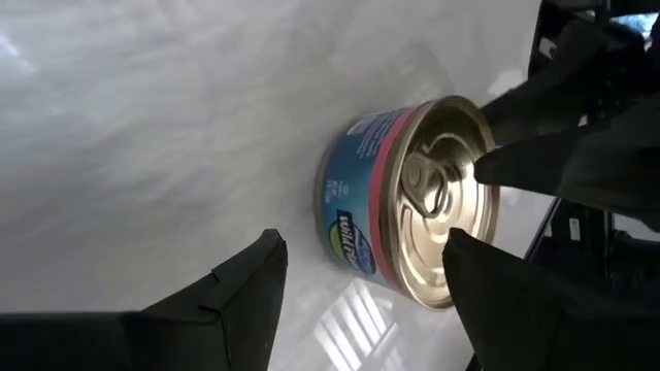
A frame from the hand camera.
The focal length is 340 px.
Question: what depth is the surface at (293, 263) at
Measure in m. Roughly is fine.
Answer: Close to 0.14 meters.

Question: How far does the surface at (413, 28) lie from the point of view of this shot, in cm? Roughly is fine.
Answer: Estimated at 18 centimeters.

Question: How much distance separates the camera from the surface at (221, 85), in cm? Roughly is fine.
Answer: Depth: 11 centimeters.

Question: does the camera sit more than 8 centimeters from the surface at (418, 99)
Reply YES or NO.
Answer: YES

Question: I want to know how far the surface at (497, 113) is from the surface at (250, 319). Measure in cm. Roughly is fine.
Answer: Close to 15 centimeters.

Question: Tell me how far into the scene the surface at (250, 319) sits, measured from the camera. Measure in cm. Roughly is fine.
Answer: 7 centimeters or so.

